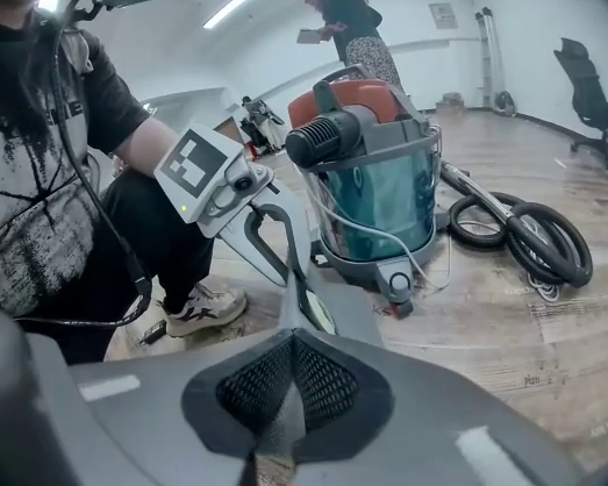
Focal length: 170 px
Is the surface at (274, 123) or is the surface at (417, 328) the farther one from the camera? -> the surface at (274, 123)
Estimate the distance from the camera to the surface at (334, 238). -> 410 mm
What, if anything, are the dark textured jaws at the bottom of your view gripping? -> Nothing that can be clearly seen
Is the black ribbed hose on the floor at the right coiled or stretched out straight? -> Coiled
Say the depth of the inlet seen at (323, 141). -> 202 mm
In this picture, how far from the camera is the surface at (315, 131)? -> 198 mm
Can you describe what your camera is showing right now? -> A person in a dark patterned T-shirt crouches beside a wet-dry style vacuum cleaner with a red top and a teal tank on a wood-look floor, with a white gripper device bearing a black-and-white marker nearby, a coiled black hose to the right and another person standing in the background.
